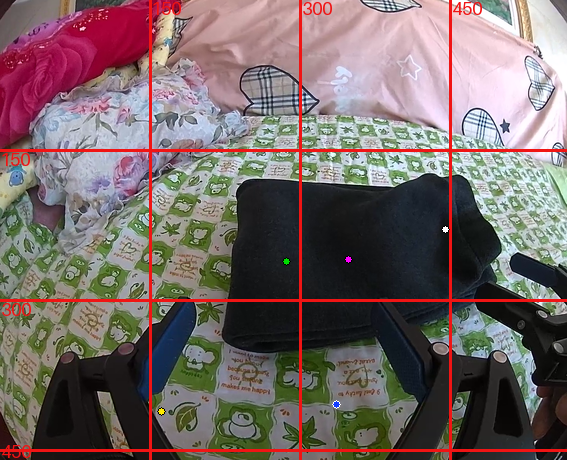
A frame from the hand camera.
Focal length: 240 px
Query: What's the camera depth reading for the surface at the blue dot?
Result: 0.126 metres
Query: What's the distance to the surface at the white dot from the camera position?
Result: 0.178 metres
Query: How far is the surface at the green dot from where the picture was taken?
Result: 0.161 metres
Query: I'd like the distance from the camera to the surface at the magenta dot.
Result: 0.164 metres
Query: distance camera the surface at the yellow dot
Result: 0.115 metres
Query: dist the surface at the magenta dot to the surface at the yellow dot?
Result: 0.179 metres
